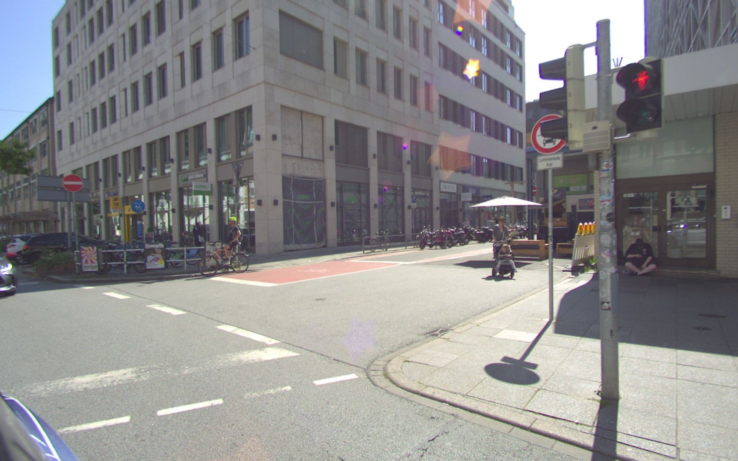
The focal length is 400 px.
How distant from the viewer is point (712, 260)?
33.9 feet

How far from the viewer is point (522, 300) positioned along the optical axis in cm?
807

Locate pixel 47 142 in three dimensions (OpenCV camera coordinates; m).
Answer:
(-38.82, -10.26, 47.47)

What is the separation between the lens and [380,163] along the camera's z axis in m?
28.0

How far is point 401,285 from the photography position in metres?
10.4

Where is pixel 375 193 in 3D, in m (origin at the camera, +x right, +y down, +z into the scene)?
(0.42, -2.46, 27.28)

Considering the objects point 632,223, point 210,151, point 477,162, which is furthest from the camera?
point 477,162

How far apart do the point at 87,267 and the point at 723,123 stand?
18.9 metres

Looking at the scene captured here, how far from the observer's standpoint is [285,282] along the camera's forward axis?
11314mm

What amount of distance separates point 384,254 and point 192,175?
1357 cm

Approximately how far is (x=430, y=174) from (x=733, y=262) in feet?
80.3

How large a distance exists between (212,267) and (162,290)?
3465 millimetres

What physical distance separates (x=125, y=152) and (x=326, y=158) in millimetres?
20346

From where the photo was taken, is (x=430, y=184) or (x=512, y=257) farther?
(x=430, y=184)

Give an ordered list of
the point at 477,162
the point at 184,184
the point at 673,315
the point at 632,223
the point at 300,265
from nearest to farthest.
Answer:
the point at 673,315 → the point at 632,223 → the point at 300,265 → the point at 184,184 → the point at 477,162

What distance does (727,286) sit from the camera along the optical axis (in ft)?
28.0

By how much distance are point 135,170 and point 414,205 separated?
22377 millimetres

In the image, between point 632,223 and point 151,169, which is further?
point 151,169

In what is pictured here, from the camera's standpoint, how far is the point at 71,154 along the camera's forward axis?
41.9 meters

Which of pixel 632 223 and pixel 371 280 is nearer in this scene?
pixel 371 280

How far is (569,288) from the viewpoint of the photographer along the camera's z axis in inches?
355

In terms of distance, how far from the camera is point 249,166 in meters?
21.5

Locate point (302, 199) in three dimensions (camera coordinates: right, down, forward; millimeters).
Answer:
(-3764, -1670, 22546)
